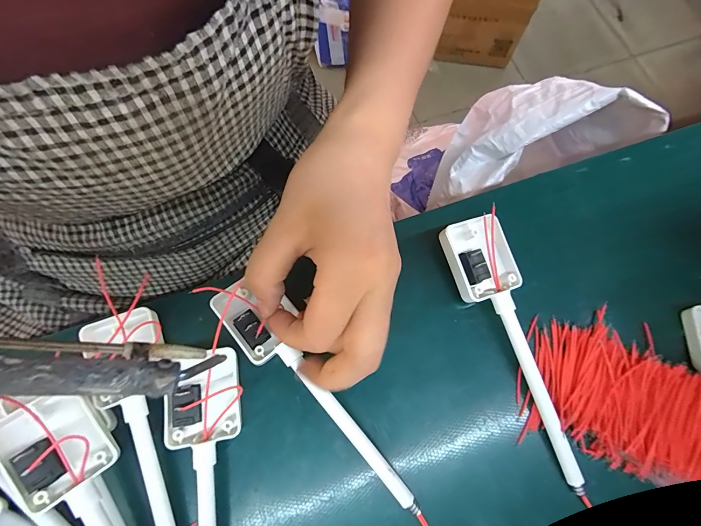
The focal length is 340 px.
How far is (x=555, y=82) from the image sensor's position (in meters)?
0.403

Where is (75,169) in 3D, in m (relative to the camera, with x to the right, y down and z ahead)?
(-0.113, -0.038, 0.140)

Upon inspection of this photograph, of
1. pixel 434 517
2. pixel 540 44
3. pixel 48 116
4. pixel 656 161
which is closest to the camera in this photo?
pixel 48 116

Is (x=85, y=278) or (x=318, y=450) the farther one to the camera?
(x=85, y=278)

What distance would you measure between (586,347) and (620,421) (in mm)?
41

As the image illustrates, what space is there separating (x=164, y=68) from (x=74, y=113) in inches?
1.41

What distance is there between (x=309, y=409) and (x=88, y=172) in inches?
6.25

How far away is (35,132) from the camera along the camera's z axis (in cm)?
12.2

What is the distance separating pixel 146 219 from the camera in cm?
25.4

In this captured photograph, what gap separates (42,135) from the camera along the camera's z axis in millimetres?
123

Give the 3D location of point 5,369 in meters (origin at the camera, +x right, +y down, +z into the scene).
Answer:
(-0.107, 0.033, 0.106)

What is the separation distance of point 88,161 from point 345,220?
0.354ft

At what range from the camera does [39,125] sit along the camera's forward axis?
0.394ft

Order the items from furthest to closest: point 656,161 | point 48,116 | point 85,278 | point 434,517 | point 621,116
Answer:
point 621,116 > point 85,278 > point 656,161 > point 434,517 > point 48,116

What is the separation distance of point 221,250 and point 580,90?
421mm

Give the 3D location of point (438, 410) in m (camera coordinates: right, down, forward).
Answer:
(0.051, 0.085, 0.196)

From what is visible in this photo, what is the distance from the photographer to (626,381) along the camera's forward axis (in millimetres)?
193

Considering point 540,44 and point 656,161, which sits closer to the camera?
point 656,161

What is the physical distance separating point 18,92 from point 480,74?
4.635 feet

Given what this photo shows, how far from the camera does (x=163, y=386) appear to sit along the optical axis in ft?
0.422

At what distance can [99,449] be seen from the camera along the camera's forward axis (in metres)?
0.169

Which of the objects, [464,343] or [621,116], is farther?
[621,116]

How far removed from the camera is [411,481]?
0.604ft
